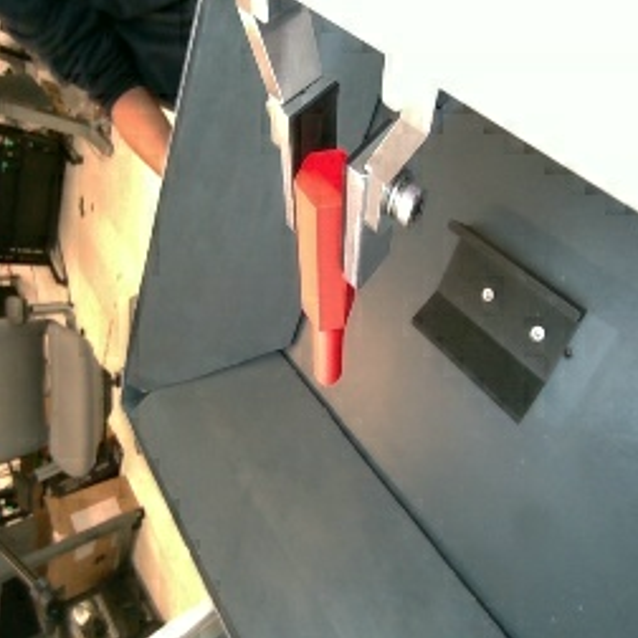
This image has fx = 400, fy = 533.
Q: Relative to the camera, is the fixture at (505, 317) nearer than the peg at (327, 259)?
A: no
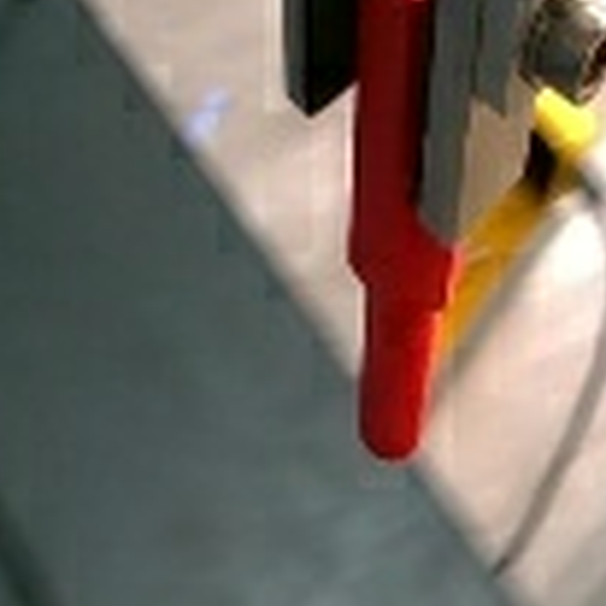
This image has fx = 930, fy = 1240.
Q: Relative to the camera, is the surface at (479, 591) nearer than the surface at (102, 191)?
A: yes
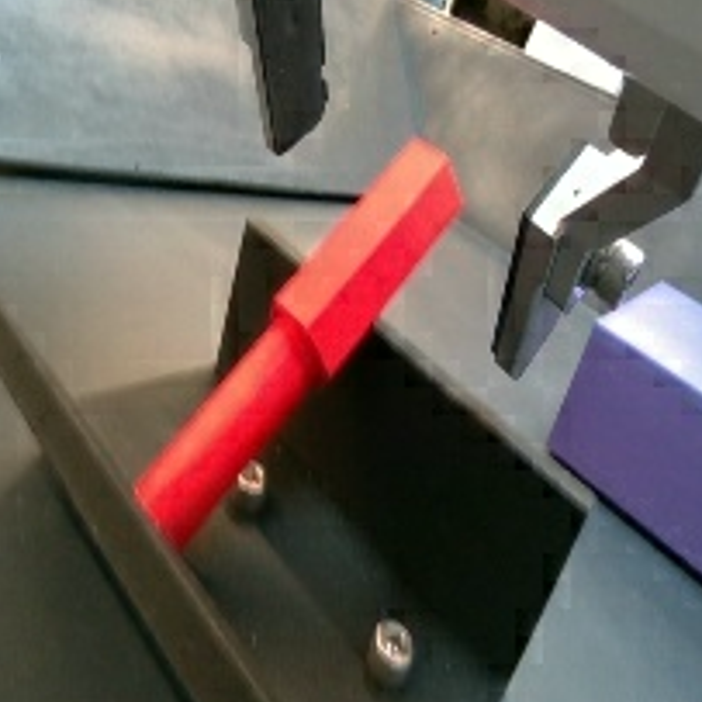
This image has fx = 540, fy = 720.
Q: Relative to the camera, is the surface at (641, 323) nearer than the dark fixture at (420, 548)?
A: no
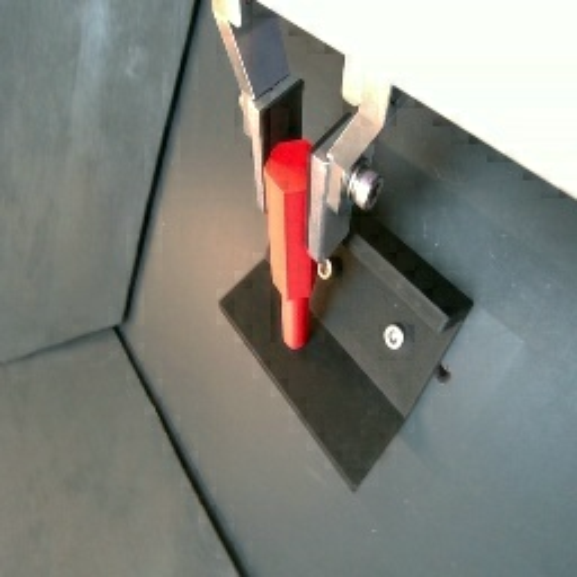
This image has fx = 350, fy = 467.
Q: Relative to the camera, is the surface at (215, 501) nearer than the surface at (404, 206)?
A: no
